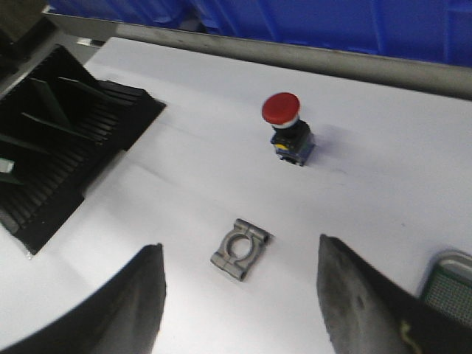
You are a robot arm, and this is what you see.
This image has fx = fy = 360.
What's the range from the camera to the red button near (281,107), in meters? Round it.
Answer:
approx. 0.35 m
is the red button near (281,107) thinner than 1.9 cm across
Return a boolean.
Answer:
false
